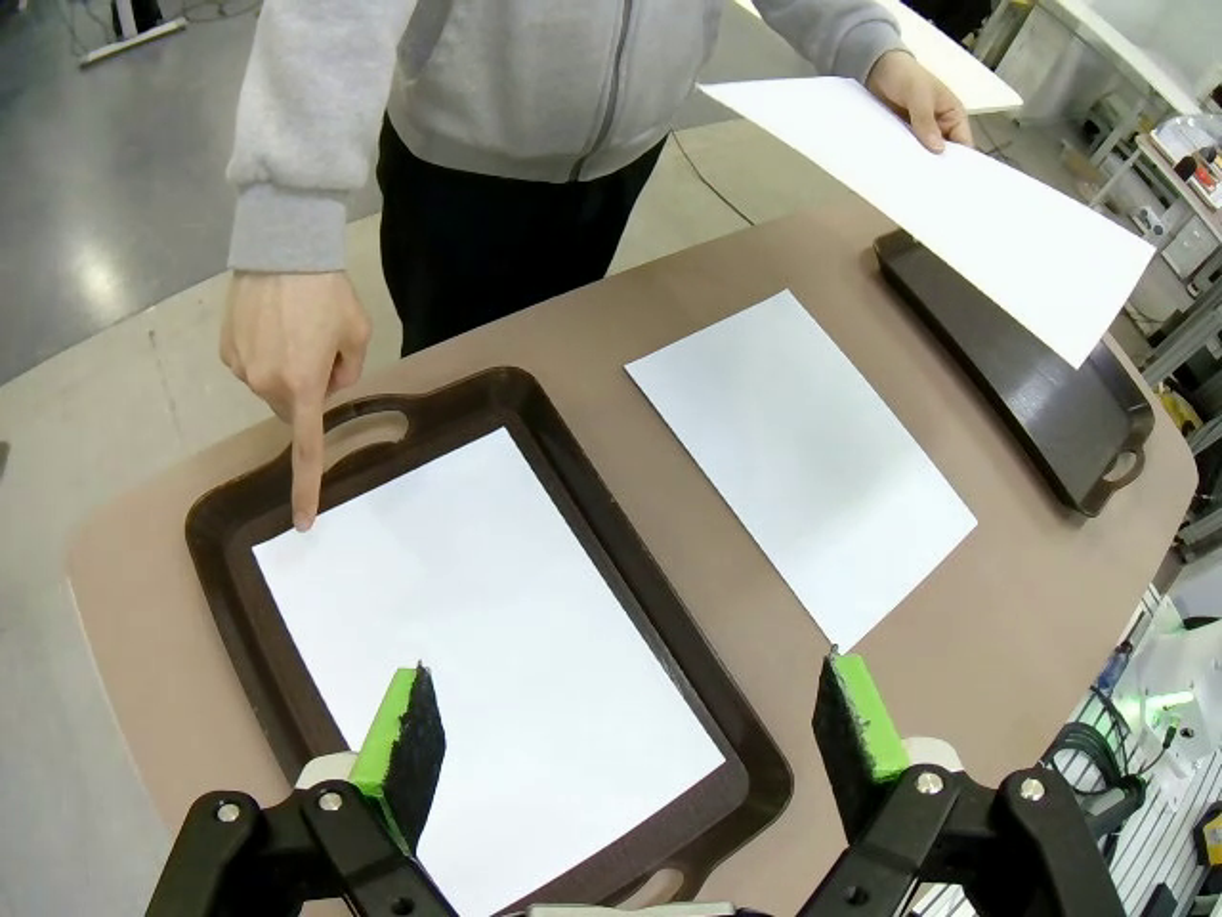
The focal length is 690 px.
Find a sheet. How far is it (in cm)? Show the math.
Location: (850, 511)
Opposite edges: (712, 326), (909, 589)
Size in pixels = √((909 - 712)² + (589 - 326)²) = 329 px
Physical size ≈ 29.4 cm
Depth = focal length × physical size / size in pixels = 690 × 29.4 / 329 = 61.7 cm
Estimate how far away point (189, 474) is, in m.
0.459
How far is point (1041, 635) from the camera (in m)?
0.553
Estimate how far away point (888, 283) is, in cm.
71.4
